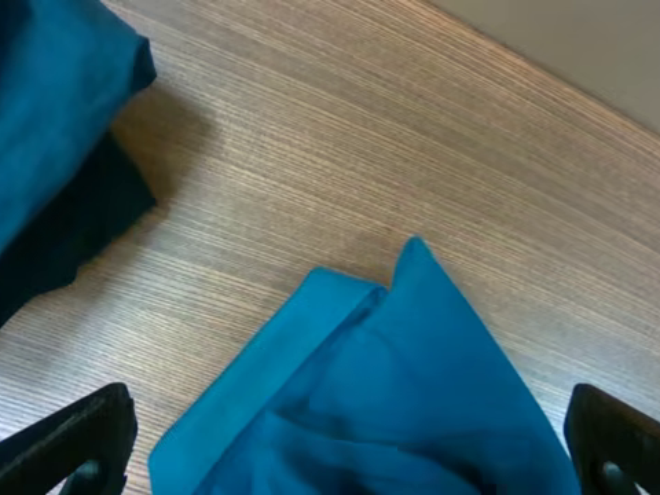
Prompt: what is distance of pixel <476, 57> to the camera
[centimetres]
Response: 33.7 centimetres

Prompt: How far is pixel <457, 411> away from pixel <476, 57>? [centimetres]
Response: 26.0 centimetres

Prompt: Which sits further from the lens, pixel <374, 428> or pixel <509, 175>?
Response: pixel <509, 175>

Prompt: Pixel <476, 233> further away than pixel <457, 411>? Reply YES or NO.
Response: YES

